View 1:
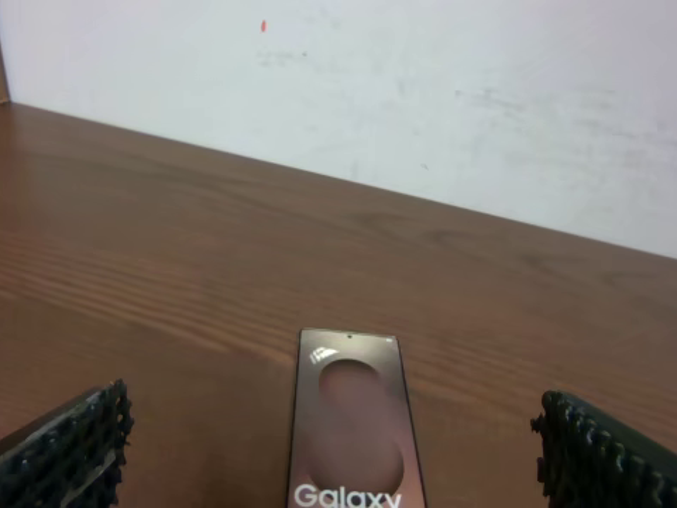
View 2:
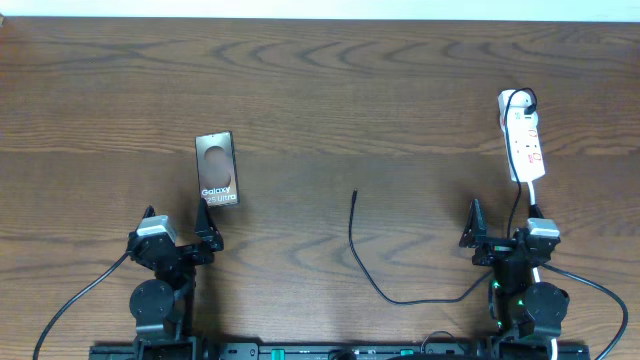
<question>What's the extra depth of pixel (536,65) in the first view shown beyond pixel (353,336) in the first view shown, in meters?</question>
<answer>0.170 meters farther.</answer>
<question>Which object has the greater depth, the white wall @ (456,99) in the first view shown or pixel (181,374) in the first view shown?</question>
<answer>The white wall @ (456,99) in the first view shown lies farther out.</answer>
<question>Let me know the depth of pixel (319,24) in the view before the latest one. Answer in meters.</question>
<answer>0.533 meters.</answer>
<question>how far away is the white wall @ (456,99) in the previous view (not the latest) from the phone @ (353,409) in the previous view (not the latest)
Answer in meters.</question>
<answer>0.407 meters or so.</answer>
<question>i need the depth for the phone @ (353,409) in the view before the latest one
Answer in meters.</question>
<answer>Maybe 0.292 meters.</answer>
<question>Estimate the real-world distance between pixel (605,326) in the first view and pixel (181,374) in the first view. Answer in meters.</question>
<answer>Roughly 0.384 meters in a straight line.</answer>
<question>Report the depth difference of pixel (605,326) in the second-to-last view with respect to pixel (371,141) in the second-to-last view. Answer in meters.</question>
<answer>My estimate is -0.158 meters.</answer>
